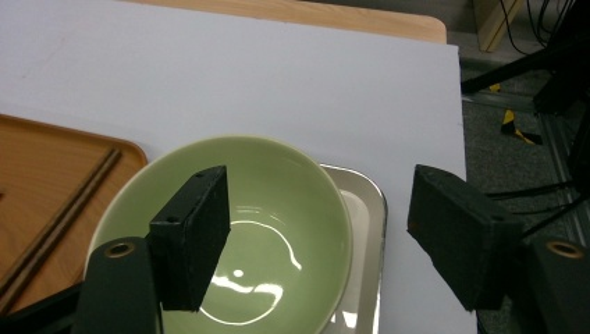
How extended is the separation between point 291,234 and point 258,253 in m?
0.024

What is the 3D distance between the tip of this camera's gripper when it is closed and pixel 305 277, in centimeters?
8.3

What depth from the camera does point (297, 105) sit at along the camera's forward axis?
0.928ft

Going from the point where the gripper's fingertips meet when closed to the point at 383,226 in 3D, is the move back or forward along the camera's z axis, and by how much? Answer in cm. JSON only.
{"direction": "forward", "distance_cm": 7.8}

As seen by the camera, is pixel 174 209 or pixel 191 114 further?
pixel 191 114

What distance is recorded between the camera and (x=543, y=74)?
122.0 centimetres

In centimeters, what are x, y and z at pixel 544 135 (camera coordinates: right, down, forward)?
(88.4, -11.3, 105.2)

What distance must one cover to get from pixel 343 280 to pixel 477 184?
99.2 centimetres

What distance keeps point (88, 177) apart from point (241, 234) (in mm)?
133

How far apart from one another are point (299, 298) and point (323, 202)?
0.056m

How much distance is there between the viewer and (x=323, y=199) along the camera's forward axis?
158 mm

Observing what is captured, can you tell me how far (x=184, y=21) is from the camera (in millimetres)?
372

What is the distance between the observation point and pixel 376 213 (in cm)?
20.3

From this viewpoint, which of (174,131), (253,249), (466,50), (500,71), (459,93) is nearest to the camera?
(253,249)

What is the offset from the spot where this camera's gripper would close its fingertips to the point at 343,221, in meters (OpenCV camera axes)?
(0.014, 0.017, 0.029)

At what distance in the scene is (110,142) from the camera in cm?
24.6

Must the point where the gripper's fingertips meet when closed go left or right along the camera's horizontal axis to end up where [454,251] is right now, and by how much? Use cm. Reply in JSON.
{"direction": "right", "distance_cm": 3.2}

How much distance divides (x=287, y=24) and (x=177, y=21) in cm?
13.7

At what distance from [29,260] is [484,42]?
5.305ft

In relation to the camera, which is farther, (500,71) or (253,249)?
(500,71)

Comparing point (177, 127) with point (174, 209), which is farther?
point (177, 127)

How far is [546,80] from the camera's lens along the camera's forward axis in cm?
120.0

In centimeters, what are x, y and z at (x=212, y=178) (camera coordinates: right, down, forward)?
(-2.4, 0.3, 8.9)

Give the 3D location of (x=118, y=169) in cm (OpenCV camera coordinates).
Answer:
(-13.9, 0.1, 23.9)

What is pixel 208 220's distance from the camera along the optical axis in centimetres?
8.1

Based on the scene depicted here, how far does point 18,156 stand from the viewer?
0.249 metres

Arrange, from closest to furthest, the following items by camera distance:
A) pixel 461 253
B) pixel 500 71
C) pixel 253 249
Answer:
pixel 461 253 → pixel 253 249 → pixel 500 71
